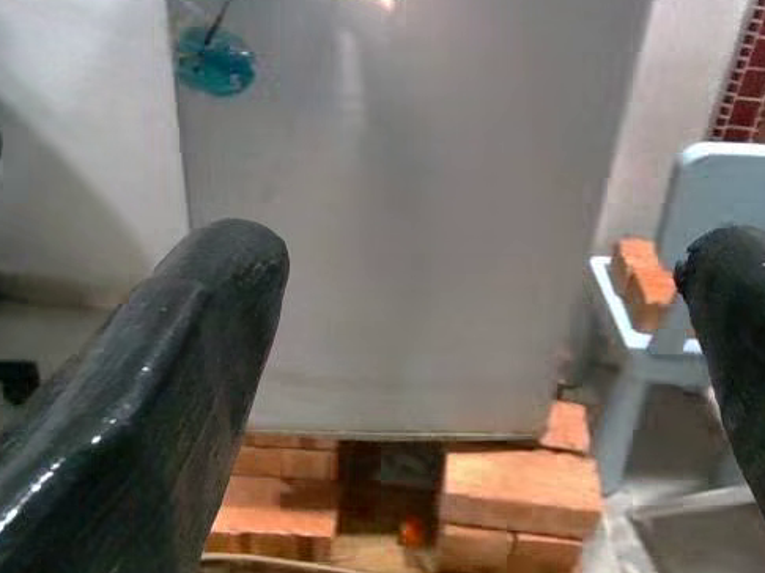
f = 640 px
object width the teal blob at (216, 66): 3 inches
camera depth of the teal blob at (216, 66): 24 inches
